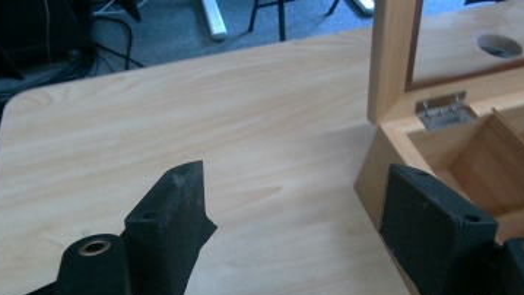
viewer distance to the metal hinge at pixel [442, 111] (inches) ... 8
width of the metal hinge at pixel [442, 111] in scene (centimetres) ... 2
